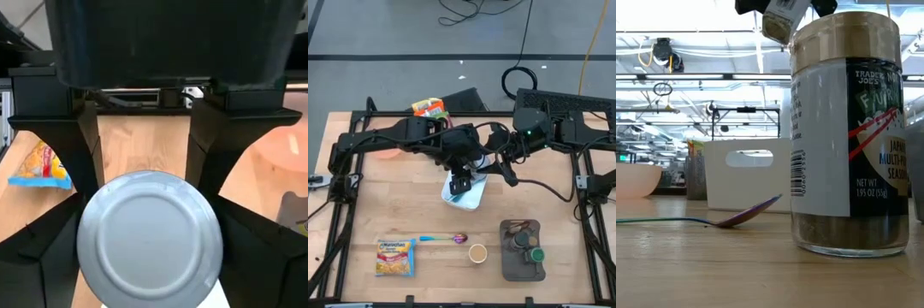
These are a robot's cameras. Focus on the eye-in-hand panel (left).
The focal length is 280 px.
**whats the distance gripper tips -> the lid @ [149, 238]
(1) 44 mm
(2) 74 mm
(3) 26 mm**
(3)

